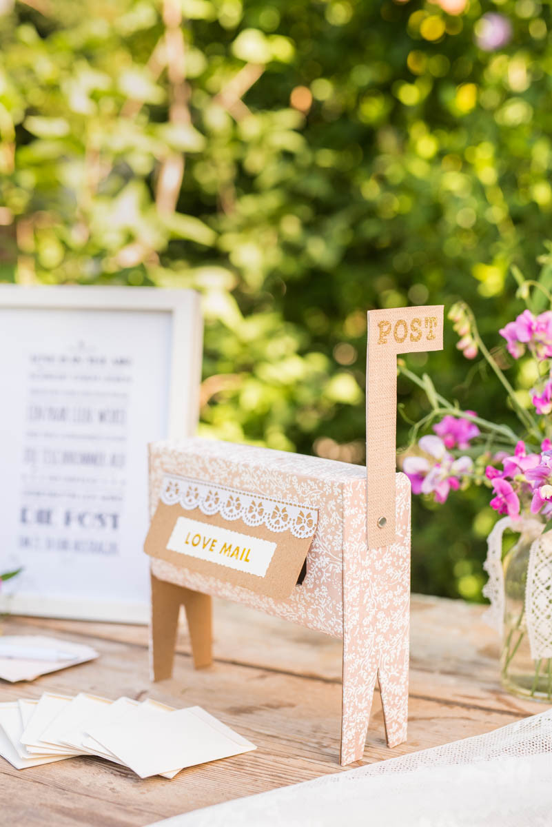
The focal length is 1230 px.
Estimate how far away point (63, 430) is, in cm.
128.2
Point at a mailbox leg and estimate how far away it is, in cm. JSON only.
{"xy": [395, 678], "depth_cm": 97.9}
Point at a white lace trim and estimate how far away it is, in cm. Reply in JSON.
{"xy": [240, 505], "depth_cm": 99.9}
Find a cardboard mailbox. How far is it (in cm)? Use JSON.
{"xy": [297, 541], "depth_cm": 95.0}
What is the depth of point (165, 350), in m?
1.262
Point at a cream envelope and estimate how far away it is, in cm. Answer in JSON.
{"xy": [169, 741], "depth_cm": 96.3}
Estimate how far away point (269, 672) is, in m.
1.137
